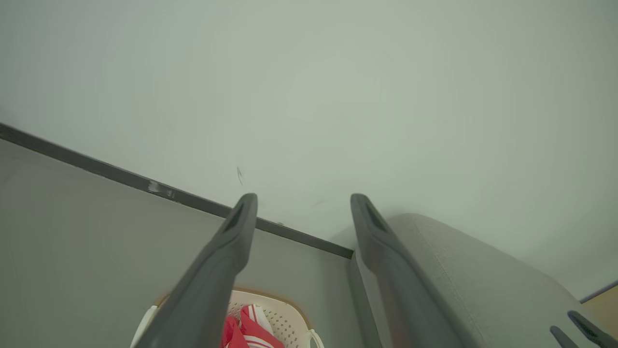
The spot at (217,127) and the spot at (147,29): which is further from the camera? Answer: the spot at (217,127)
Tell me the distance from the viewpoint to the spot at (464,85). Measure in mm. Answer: ~525 millimetres
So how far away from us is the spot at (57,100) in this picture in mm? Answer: ~505 millimetres
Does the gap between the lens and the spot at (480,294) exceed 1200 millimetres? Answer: no
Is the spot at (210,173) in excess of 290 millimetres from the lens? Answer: yes
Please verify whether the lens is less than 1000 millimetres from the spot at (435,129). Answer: yes
